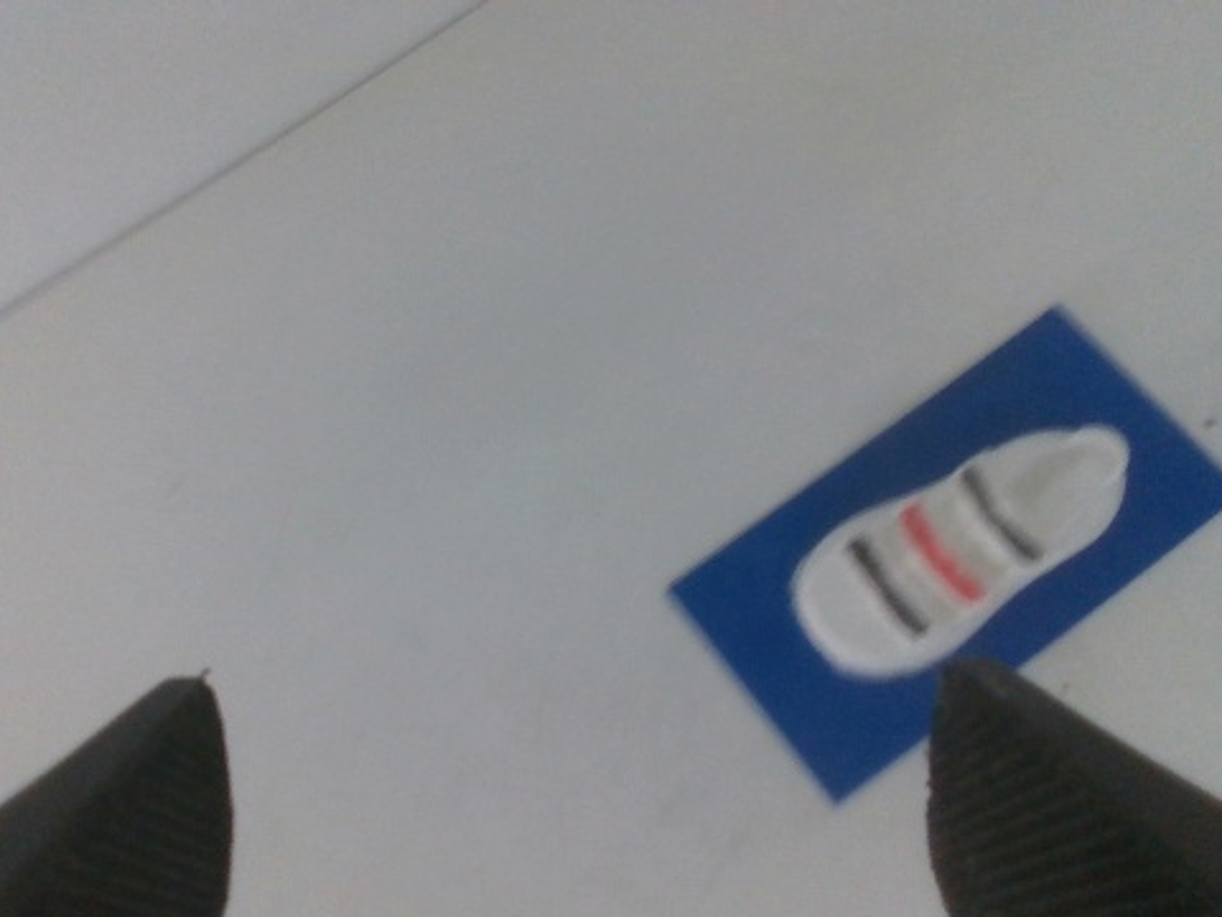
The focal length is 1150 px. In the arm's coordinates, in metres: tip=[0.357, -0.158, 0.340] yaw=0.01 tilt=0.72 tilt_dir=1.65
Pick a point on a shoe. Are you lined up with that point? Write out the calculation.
Shoe: pixel (915, 571)
Where the gripper would land, going straight down: (632, 822)
Gap right in the picture ≈ 0.109 m
Gap up in the picture ≈ 0.081 m
Picture right, in the arm's axes = (cos(yaw), sin(yaw)) = (cos(0.01), sin(0.01)) = (1.000, 0.010)
Picture up, in the arm's axes = (-sin(yaw), cos(yaw)) = (-0.010, 1.000)
Move = gap right × picture right + gap up × picture up = 0.109 × (1.000, 0.010) + 0.081 × (-0.010, 1.000) = (0.108, 0.082) m
Target = tip + move = (0.357, -0.158) + (0.108, 0.082) = (0.465, -0.076) m
Distance to move = √(0.108² + 0.082²) = 0.136 m
Lined up (within 0.02 m)? 0.136 ≥ 0.02, so no
